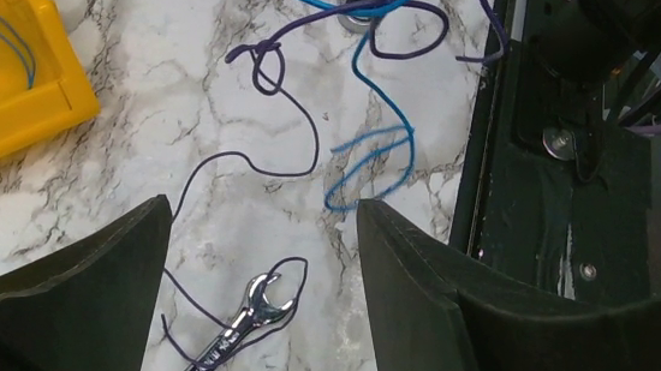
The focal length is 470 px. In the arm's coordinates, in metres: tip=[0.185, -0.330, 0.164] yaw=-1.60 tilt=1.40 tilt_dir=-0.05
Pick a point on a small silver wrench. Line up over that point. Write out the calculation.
Small silver wrench: pixel (255, 315)
Where the gripper would land: (242, 309)
Gap right in the picture ≈ 0.007 m
Gap up in the picture ≈ -0.004 m
Picture right, in the arm's axes = (cos(yaw), sin(yaw)) = (cos(-1.60), sin(-1.60)) = (-0.029, -1.000)
Picture up, in the arm's axes = (-sin(yaw), cos(yaw)) = (1.000, -0.029)
Move = gap right × picture right + gap up × picture up = 0.007 × (-0.029, -1.000) + (-0.004) × (1.000, -0.029) = (-0.004, -0.007) m
Goal = tip + move = (0.185, -0.330) + (-0.004, -0.007) = (0.181, -0.337) m
Distance to move = √((-0.004)² + (-0.007)²) = 0.008 m
Already lined up (within 0.02 m)? 0.008 < 0.02, so yes
